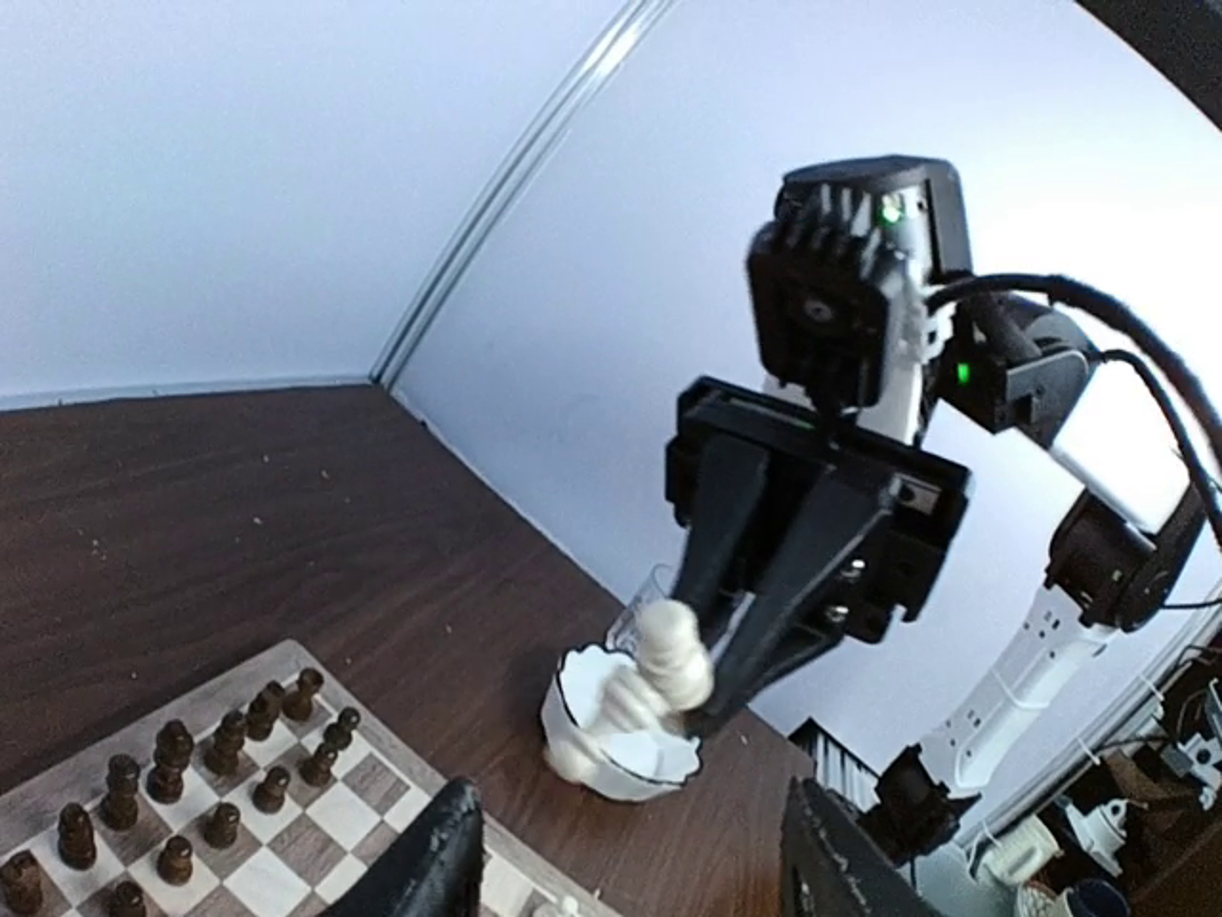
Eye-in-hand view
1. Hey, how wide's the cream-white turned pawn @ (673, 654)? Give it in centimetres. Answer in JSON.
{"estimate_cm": 1.5}
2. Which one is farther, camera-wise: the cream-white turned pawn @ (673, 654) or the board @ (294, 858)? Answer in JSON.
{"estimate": "board"}
